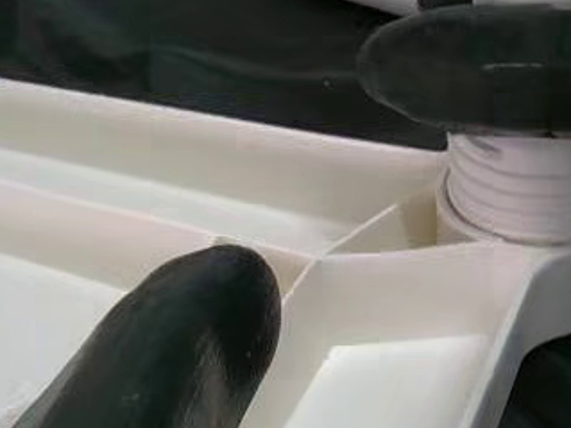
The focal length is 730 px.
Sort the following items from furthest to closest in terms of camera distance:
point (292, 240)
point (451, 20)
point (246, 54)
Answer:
point (246, 54)
point (292, 240)
point (451, 20)

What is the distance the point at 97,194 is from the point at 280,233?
0.07 m

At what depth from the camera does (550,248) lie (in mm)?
173

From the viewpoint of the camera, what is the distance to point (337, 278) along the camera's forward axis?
186 millimetres

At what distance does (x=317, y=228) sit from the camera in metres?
0.23

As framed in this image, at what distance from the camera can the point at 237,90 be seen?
345 millimetres

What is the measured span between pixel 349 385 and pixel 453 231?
4.9cm

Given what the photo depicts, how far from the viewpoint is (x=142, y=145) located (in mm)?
257

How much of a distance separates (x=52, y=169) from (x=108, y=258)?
6.6 cm

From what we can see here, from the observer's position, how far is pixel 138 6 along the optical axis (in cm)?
43.5

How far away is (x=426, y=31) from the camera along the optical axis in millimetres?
153

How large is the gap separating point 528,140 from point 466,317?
0.167 ft

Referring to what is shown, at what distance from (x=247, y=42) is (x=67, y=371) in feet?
1.08

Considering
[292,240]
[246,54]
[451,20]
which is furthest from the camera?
[246,54]

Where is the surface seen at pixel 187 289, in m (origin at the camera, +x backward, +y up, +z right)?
(-0.085, -0.009, -0.011)

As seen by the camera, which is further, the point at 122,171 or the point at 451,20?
the point at 122,171

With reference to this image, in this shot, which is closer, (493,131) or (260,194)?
(493,131)

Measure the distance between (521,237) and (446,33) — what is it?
5.6 centimetres

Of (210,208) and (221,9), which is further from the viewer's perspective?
(221,9)

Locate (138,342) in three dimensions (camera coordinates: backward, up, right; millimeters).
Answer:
(-73, -13, -14)

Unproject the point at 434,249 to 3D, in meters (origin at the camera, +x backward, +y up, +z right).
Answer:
(-0.180, -0.009, 0.038)

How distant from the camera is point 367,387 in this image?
18.1 cm

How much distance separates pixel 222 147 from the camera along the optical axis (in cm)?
23.8
